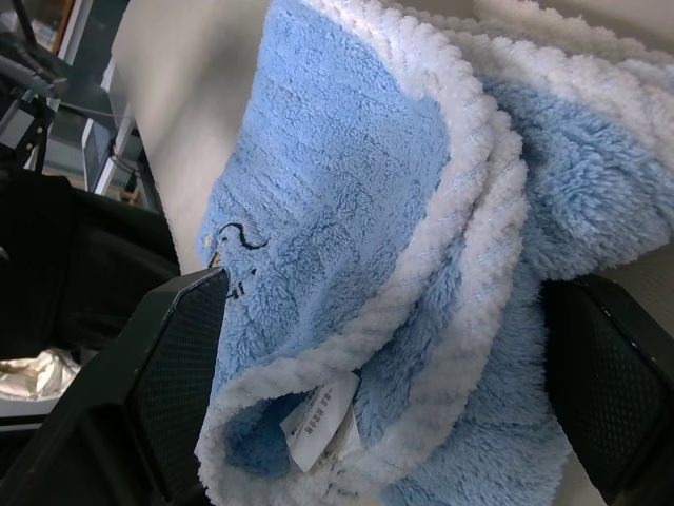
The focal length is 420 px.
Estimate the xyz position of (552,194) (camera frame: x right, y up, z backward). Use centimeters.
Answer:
(3.9, 1.0, -7.4)

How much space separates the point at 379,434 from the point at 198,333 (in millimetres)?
39

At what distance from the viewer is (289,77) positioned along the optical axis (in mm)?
140

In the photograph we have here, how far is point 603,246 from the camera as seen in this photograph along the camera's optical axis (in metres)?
0.073

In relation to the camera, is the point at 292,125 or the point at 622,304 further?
the point at 292,125

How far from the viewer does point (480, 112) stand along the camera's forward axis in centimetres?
7.3

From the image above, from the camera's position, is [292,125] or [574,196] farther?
[292,125]

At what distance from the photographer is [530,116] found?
0.079m

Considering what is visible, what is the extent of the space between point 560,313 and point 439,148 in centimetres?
3.7

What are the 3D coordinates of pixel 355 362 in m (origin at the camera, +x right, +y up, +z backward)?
(0.004, -0.019, -0.073)

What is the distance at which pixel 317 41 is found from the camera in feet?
0.411

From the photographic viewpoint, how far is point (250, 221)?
147 mm

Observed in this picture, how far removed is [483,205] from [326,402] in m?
0.050

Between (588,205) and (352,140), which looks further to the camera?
(352,140)

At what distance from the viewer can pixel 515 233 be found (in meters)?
0.067

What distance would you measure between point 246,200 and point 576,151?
110mm

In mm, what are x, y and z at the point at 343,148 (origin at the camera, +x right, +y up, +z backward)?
(3, 29, -117)

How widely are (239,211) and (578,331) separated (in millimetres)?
117

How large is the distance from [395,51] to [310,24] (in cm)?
4.6

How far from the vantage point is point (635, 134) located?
67 mm

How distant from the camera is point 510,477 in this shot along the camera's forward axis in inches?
3.15
